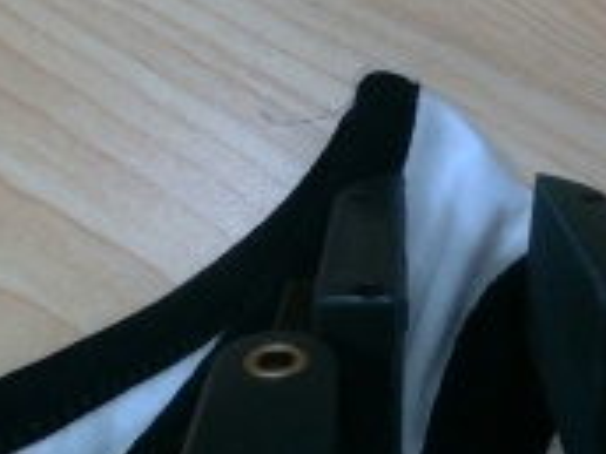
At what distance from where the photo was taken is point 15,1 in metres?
0.15

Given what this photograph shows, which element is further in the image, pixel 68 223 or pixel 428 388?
pixel 68 223

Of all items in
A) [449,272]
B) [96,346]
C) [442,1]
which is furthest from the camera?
[442,1]

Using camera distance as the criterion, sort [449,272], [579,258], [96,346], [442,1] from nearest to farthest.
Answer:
[579,258], [449,272], [96,346], [442,1]

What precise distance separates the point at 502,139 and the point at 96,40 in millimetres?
74

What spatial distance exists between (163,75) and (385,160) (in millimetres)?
49

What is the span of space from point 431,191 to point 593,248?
1.21 inches

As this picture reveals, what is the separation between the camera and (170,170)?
128 millimetres

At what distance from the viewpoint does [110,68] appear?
13.8 centimetres

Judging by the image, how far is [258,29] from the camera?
0.14 m

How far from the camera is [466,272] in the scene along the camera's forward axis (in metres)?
0.10

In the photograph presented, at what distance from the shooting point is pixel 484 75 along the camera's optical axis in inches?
5.10

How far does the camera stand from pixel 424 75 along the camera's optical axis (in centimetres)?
13.1

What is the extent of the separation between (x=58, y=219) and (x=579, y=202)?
0.265ft

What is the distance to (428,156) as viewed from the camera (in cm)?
10.8

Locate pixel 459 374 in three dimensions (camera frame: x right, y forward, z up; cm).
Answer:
(1.9, 8.9, -1.7)

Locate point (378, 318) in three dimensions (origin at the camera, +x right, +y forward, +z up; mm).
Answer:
(7, 69, -8)

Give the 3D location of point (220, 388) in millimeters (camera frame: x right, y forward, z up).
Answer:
(-6, 65, -13)

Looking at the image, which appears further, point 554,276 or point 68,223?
point 68,223

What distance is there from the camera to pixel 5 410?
0.10m

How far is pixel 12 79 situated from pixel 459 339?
0.09m

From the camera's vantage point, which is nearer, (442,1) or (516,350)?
(516,350)

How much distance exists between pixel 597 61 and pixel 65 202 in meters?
0.09
